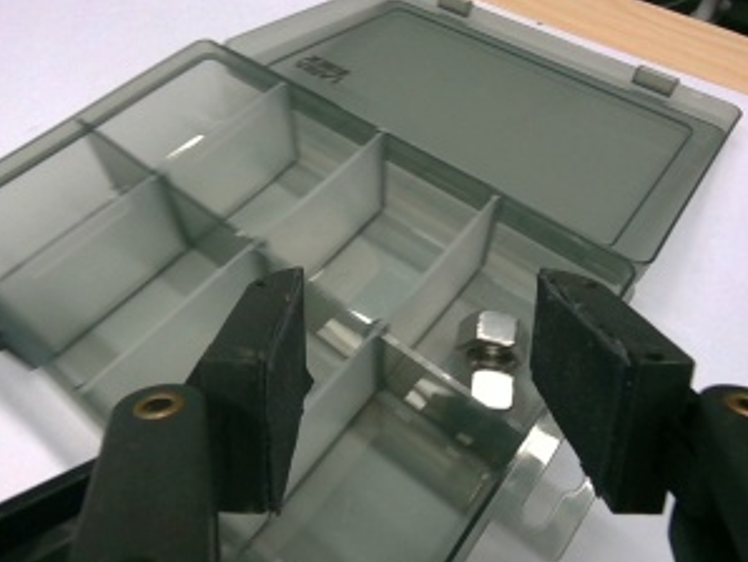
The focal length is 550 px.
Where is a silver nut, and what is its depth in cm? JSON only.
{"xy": [493, 342], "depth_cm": 16.9}
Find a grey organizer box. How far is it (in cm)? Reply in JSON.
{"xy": [400, 146], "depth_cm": 19.5}
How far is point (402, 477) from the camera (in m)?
0.167
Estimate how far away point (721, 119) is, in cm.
24.9
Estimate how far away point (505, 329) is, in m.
0.170
